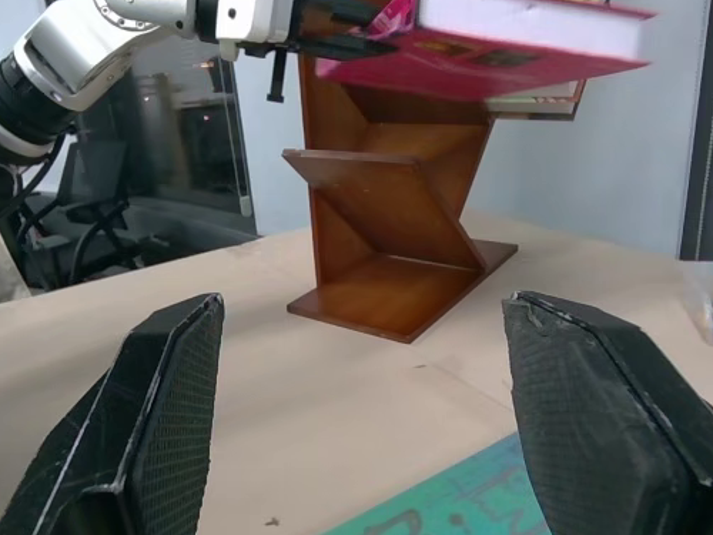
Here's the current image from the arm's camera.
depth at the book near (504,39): 33.0 centimetres
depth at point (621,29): 34.7 centimetres
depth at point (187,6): 33.2 centimetres
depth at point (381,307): 58.6 centimetres
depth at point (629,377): 7.0 centimetres
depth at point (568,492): 7.9 centimetres
